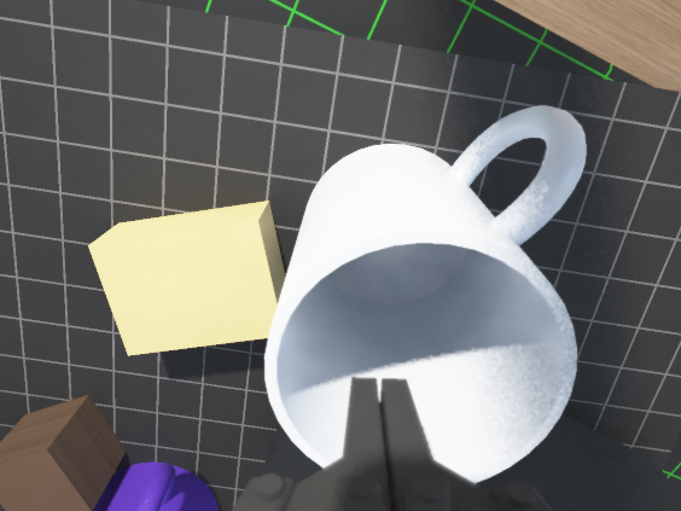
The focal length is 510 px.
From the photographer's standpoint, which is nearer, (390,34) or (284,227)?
(390,34)

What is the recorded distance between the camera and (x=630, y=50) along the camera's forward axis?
38.60 inches

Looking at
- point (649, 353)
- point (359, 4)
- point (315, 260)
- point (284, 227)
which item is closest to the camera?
point (315, 260)

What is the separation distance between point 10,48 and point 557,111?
21.4 cm

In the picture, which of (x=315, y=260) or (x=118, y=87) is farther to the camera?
(x=118, y=87)

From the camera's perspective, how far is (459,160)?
197 mm

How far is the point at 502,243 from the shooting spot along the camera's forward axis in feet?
0.398

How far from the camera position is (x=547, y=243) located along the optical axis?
0.238 m

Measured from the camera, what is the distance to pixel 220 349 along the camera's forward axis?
0.866ft

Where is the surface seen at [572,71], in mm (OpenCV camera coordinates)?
(96, -76, 211)

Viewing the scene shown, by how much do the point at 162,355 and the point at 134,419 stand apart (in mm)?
47

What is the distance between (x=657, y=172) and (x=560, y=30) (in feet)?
2.908

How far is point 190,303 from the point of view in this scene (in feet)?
0.725

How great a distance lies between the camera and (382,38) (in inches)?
8.18

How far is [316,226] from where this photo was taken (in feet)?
0.510

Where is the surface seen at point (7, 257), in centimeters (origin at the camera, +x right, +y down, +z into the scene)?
(-16.1, 0.1, 24.7)

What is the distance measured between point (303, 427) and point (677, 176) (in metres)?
0.196
